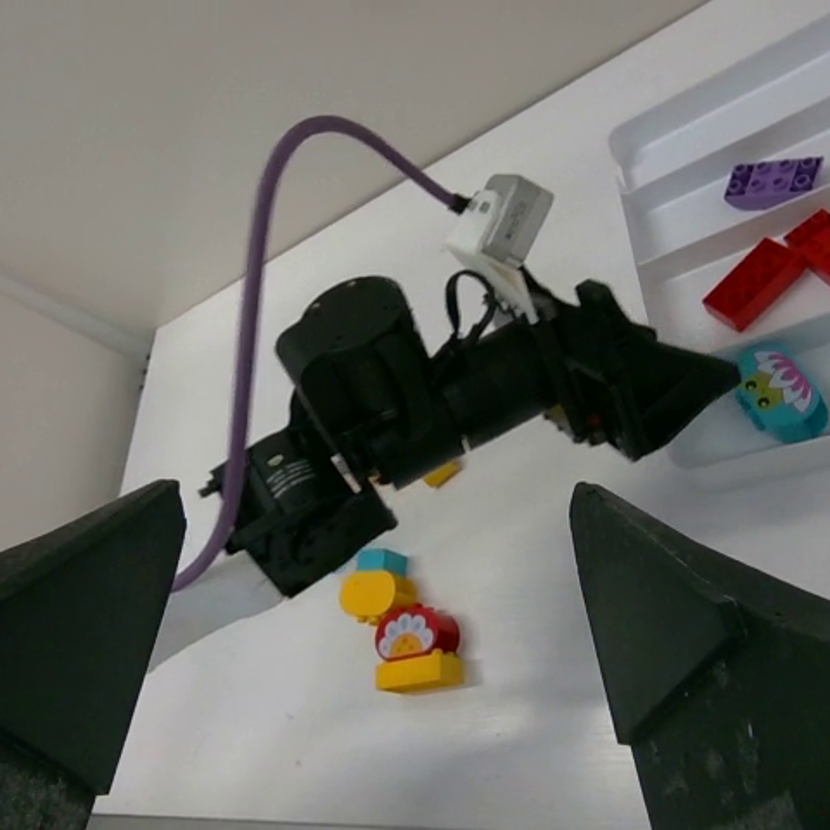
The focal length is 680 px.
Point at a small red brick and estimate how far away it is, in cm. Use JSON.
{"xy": [772, 267], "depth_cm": 47.8}
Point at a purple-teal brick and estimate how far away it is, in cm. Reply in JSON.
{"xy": [759, 185], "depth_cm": 50.9}
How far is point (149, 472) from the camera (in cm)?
94.8
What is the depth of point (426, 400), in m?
0.34
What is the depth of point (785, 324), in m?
0.48
